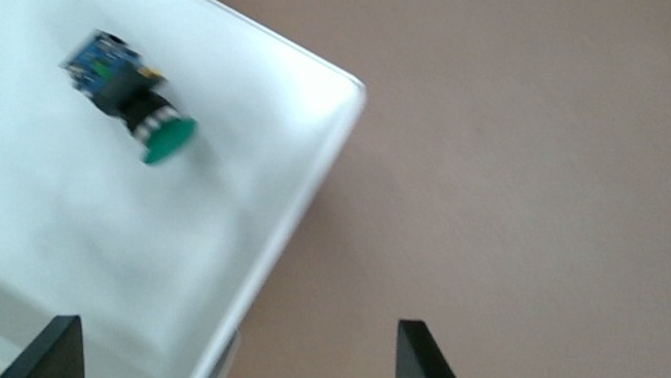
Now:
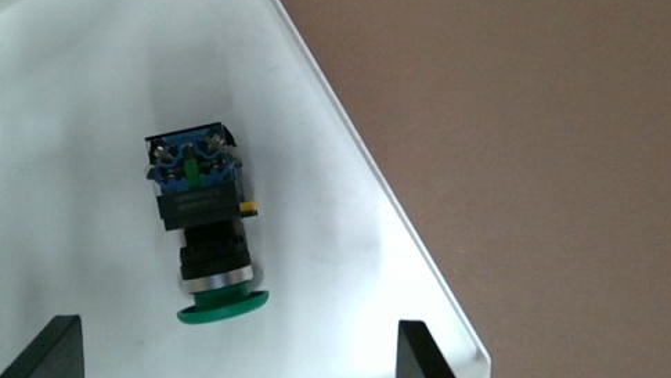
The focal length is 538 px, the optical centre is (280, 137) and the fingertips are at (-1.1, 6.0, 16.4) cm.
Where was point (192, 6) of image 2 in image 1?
out of view
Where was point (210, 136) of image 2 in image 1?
[101, 43]
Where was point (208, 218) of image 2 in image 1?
[126, 92]
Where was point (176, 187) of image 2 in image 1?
[98, 86]
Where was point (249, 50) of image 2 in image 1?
out of view
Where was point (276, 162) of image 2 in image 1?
[161, 40]
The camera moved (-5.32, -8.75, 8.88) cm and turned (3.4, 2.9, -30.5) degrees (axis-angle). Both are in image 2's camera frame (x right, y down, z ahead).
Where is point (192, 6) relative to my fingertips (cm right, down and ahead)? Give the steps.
In image 1: out of view, so can't triangulate
Estimated depth ≈ 25.5 cm
Right of the camera = (x - centre x) · depth / focal length = (192 - 280) · 25.5 / 538 = -4.2 cm
Down from the camera = (y - centre y) · depth / focal length = (6 - 137) · 25.5 / 538 = -6.2 cm
Offset = (right, down, depth) - fingertips = (-4.2, -6.2, 25.5) - (-1.1, 6.0, 16.4) = (-3.1, -12.2, 9.1) cm
Between the fingers? no
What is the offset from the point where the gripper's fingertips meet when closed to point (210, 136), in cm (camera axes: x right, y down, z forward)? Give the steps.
In image 1: (101, 43)
Lens distortion: small
Corrected for the turn = (101, 43) rotated by (-3.4, -2.9, 30.5) degrees = (139, -12)
Shift in y = -12 - 136 = -148 px
Pixels from centre = -12 - 137 = -149 px
Depth = (focal length · move down - pixels from centre · move ahead) / shift = (538 · (-8.75) - (-149) · 8.88) / (-148) = (-4707.5 - (-1323.12)) / (-148) = -3384.38 / (-148) = 22.9 cm
Right of the camera = (x - centre x) · depth / focal length = (210 - 280) · 22.9 / 538 = -3.0 cm
Down from the camera = (y - centre y) · depth / focal length = (136 - 137) · 22.9 / 538 = 0.0 cm
Offset = (right, down, depth) - fingertips = (-3.0, 0.0, 22.9) - (-1.1, 6.0, 16.4) = (-1.9, -6.0, 6.5) cm
Between the fingers? no
